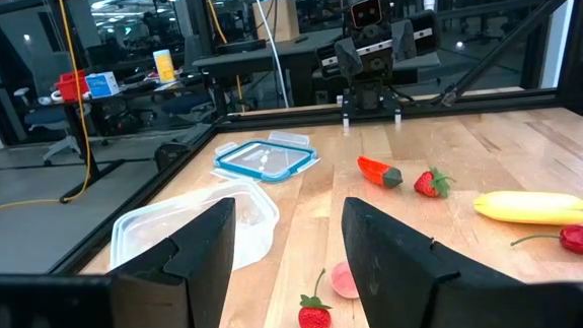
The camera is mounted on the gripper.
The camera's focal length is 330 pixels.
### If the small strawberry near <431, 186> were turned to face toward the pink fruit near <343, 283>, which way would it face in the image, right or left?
left

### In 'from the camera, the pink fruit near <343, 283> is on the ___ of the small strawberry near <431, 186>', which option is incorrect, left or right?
right

